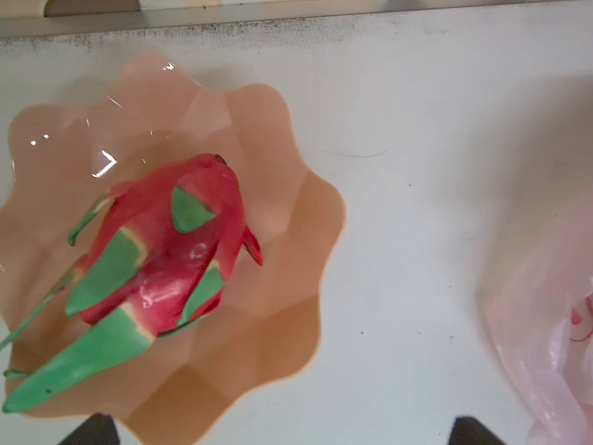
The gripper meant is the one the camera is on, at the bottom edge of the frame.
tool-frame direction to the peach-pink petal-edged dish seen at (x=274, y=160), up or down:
up
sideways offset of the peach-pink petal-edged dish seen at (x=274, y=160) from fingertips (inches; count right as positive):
-0.2
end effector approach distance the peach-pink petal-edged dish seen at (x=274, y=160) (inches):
8.1
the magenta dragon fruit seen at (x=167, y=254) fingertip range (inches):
5.1
